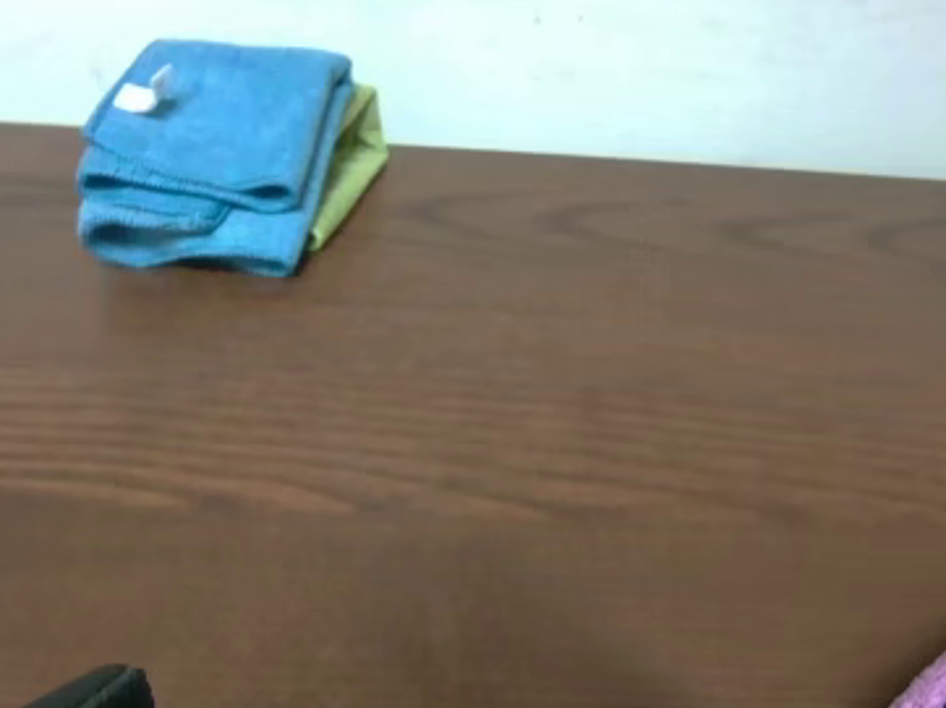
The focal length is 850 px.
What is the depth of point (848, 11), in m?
0.569
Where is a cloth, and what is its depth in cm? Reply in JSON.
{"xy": [205, 168], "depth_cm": 43.4}
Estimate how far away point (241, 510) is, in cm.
32.3
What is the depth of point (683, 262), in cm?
50.0
